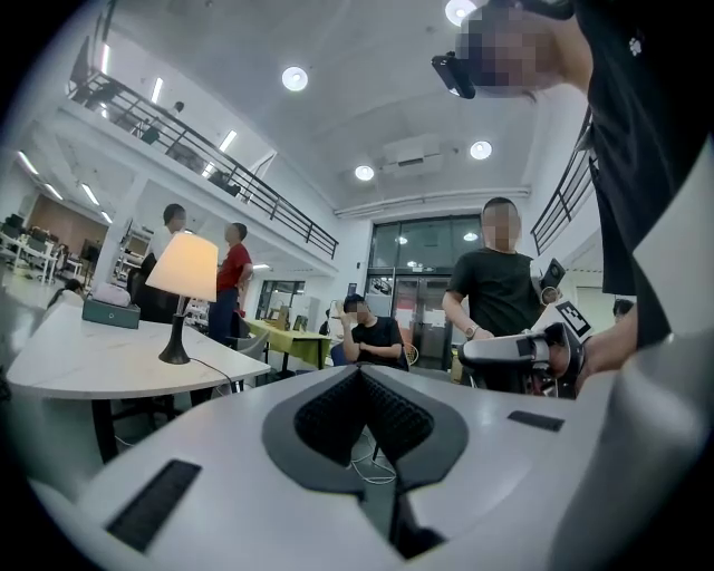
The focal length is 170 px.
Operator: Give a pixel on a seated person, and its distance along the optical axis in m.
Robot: (375, 336), 1.4 meters
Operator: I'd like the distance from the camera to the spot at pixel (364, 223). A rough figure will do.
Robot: 5.4 meters
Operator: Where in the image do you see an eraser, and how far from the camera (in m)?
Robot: not in frame
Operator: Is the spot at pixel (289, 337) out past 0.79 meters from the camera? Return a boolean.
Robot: true
